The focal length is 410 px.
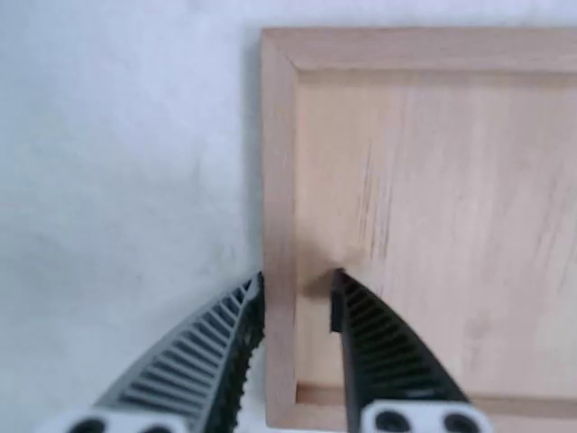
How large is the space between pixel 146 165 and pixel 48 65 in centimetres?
3.6

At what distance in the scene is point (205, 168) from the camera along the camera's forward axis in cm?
11.6

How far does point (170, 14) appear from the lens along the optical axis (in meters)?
0.10

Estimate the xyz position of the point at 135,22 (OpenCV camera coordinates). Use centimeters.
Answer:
(-4.0, -5.0, 10.6)

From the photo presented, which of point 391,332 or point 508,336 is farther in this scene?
point 508,336

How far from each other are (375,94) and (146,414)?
9.1 centimetres

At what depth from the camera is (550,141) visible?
0.11 metres

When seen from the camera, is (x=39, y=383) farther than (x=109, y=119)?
Yes

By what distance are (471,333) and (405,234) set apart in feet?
0.13

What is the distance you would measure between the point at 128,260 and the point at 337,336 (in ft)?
0.23

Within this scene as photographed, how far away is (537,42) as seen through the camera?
100 mm

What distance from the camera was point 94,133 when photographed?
0.11m

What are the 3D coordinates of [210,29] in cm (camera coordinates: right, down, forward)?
(-2.0, -4.9, 10.6)

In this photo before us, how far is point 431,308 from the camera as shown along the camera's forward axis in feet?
0.41

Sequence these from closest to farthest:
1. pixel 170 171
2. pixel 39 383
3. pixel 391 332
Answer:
pixel 391 332 < pixel 170 171 < pixel 39 383

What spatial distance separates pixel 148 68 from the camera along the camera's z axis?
10.9cm

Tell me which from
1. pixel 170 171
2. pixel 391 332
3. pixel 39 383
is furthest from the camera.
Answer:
pixel 39 383

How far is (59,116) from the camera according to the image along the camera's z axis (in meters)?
0.11

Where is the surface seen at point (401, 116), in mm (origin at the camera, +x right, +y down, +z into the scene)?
(31, -27, 110)

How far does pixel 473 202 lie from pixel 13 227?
0.445 ft

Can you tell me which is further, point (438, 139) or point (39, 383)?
point (39, 383)

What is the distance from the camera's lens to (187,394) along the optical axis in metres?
0.08

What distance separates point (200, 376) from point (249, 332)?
22 millimetres
